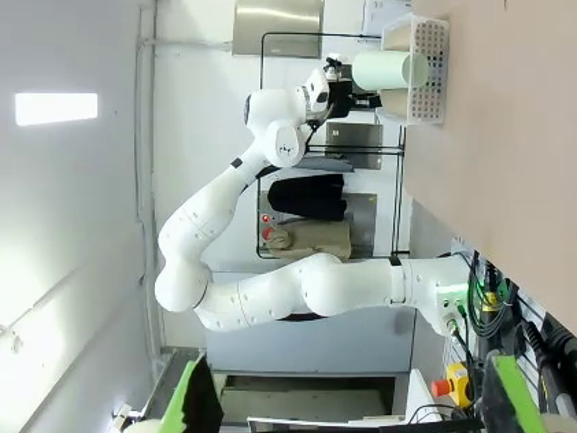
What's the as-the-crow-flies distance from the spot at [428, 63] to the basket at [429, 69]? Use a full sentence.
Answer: The distance separating the spot at [428, 63] and the basket at [429, 69] is roughly 0.01 m.
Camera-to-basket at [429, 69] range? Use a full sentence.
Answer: The distance between the camera and the basket at [429, 69] comes out to 0.85 m.
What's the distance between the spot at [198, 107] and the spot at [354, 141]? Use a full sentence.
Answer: A straight line from the spot at [198, 107] to the spot at [354, 141] would be 1.38 m long.
